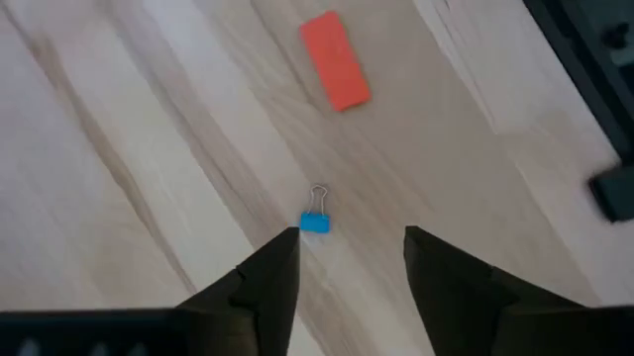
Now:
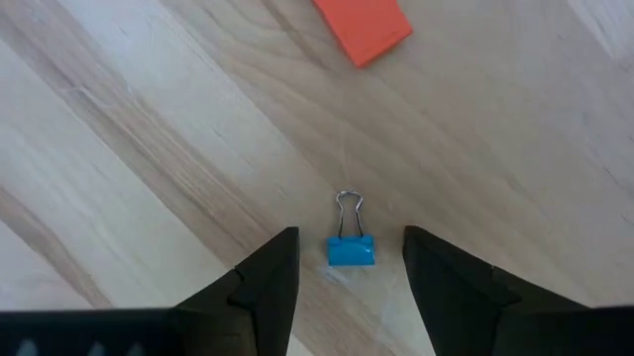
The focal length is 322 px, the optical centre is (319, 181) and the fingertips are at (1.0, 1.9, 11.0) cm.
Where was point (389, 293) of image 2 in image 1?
[336, 256]
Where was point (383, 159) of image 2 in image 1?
[343, 169]
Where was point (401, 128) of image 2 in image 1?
[357, 152]
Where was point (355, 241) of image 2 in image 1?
[318, 216]
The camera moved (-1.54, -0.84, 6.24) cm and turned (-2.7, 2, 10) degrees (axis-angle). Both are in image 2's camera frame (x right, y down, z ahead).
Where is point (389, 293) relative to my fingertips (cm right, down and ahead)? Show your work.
In image 1: (336, 256)
Lens distortion: small
Corrected for the turn = (336, 256) rotated by (2.7, -2, -10) degrees = (336, 237)
Disparity in y = 237 - 293 = -56 px
Pixels from centre = 237 - 181 = 56 px
Depth = (focal length · move down - pixels from centre · move ahead) / disparity = (322 · (-0.84) - 56 · 6.24) / (-56) = (-270.48 - 349.44) / (-56) = -619.92 / (-56) = 11.1 cm
Right of the camera = (x - centre x) · depth / focal length = (389 - 319) · 11.1 / 322 = 2.4 cm
Down from the camera = (y - centre y) · depth / focal length = (293 - 181) · 11.1 / 322 = 3.9 cm
Offset = (right, down, depth) - fingertips = (2.4, 3.9, 11.1) - (1.0, 1.9, 11.0) = (1.4, 2.0, 0.1) cm
If I closed now, would that point be between the fingertips? no
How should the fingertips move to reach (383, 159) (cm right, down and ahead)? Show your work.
In image 1: (343, 169)
Lens distortion: small
Corrected for the turn = (343, 169) rotated by (2.7, -2, -10) degrees = (328, 151)
Disparity in x = 328 - 383 = -55 px
Pixels from centre = 328 - 319 = 9 px
Depth = (focal length · move right - pixels from centre · move ahead) / disparity = (322 · (-1.54) - 9 · 6.24) / (-55) = (-495.88 - 56.16) / (-55) = -552.04 / (-55) = 10.0 cm
Right of the camera = (x - centre x) · depth / focal length = (383 - 319) · 10.0 / 322 = 2.0 cm
Down from the camera = (y - centre y) · depth / focal length = (159 - 181) · 10.0 / 322 = -0.7 cm
Offset = (right, down, depth) - fingertips = (2.0, -0.7, 10.0) - (1.0, 1.9, 11.0) = (1.0, -2.6, -1.0) cm
If I closed now, would that point be between the fingertips? no
